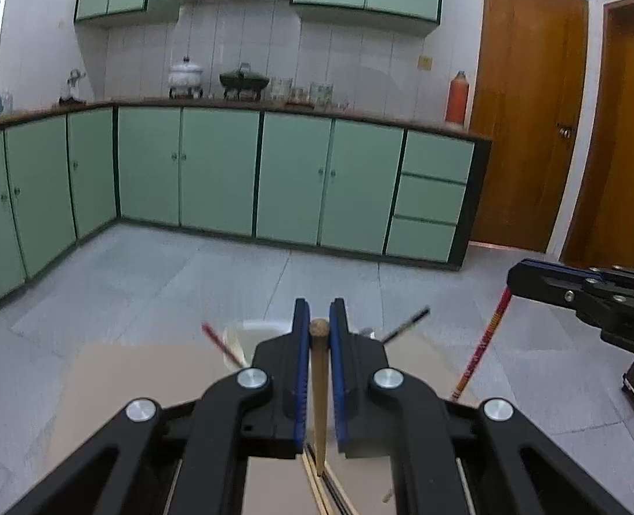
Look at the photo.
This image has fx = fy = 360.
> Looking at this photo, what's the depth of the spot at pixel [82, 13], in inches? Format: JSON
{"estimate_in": 60.9}
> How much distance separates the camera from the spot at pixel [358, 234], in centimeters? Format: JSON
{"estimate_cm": 191.5}
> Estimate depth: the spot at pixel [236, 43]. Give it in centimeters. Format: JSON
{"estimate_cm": 200.0}
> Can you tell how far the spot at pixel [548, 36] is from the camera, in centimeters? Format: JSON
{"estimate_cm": 170.6}
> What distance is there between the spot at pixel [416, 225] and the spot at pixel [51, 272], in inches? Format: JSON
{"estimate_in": 75.7}
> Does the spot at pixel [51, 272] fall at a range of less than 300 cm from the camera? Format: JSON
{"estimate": true}
